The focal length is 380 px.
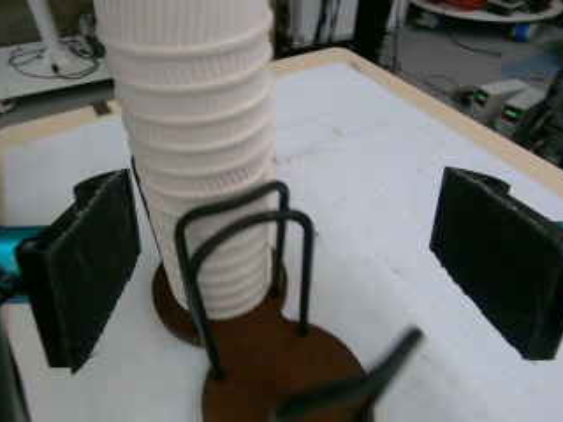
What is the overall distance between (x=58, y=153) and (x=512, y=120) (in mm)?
1739

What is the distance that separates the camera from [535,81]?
2.22 metres

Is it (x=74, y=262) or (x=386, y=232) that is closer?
(x=74, y=262)

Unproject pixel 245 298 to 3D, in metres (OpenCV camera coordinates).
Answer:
(-0.026, 0.061, 0.267)

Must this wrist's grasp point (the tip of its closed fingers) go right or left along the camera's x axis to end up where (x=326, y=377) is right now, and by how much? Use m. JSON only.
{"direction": "right", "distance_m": 0.028}

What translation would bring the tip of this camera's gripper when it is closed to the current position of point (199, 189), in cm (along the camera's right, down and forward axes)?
(-4.2, -1.7, 7.7)

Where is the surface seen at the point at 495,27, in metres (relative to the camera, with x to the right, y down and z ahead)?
(1.531, -1.323, 2.843)

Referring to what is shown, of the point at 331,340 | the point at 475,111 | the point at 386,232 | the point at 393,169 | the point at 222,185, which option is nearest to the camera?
the point at 222,185

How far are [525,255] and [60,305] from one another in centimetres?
9.0

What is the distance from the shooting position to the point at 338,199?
1.281 feet

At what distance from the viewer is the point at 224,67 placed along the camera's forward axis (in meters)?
0.15

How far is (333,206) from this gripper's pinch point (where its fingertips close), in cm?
27.4

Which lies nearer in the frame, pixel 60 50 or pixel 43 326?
pixel 43 326

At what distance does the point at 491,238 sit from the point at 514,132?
1.84m

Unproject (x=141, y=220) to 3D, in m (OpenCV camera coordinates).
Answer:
(-0.135, 0.009, 0.359)

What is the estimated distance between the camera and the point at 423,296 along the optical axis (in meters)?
0.31

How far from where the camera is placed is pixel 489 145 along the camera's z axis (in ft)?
1.55

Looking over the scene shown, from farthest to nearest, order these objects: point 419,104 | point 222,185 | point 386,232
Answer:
point 419,104
point 386,232
point 222,185

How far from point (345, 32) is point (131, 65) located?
1.42 meters

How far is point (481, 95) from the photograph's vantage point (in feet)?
5.67

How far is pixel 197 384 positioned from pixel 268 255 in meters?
0.10

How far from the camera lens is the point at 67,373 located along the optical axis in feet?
0.83

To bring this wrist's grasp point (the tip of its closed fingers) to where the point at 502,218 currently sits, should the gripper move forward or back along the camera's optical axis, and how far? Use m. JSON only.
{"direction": "back", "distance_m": 0.027}

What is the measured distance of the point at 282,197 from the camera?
8.69 inches

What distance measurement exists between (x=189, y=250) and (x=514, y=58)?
2841 millimetres

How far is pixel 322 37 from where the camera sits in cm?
126.5

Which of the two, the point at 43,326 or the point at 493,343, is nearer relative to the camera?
the point at 43,326
